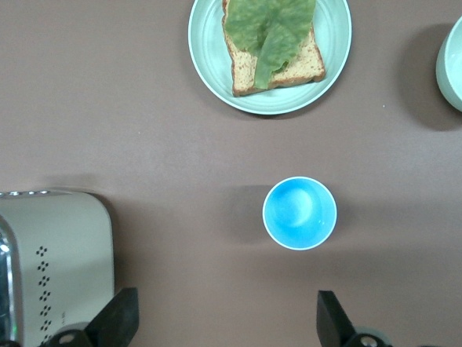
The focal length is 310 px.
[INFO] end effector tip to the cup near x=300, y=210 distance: 10 inches
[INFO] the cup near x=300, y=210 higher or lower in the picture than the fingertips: higher
